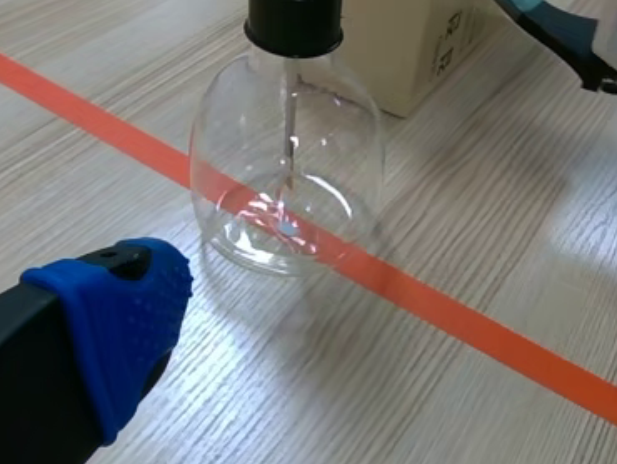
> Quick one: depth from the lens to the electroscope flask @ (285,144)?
11.3 in
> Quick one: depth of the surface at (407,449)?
10.8 in
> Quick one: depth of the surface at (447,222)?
14.3 in
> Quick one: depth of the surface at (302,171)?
11.6 in
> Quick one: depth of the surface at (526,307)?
12.8 in
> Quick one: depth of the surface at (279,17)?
10.1 in
